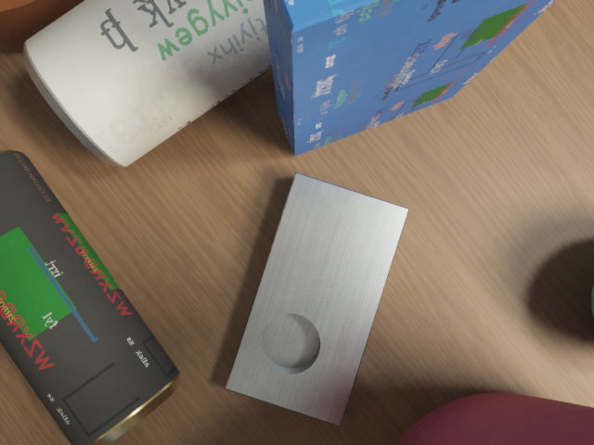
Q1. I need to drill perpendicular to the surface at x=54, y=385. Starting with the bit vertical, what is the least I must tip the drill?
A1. approx. 19°

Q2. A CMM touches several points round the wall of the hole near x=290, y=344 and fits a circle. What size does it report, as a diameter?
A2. approx. 2.8 cm

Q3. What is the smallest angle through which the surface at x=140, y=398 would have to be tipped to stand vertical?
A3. approx. 54°

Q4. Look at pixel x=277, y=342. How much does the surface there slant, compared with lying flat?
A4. approx. 0°

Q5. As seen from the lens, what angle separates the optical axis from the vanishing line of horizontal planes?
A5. approx. 88°

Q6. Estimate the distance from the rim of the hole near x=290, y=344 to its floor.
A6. approx. 1.3 cm

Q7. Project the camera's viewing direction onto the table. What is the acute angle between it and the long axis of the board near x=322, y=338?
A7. approx. 18°

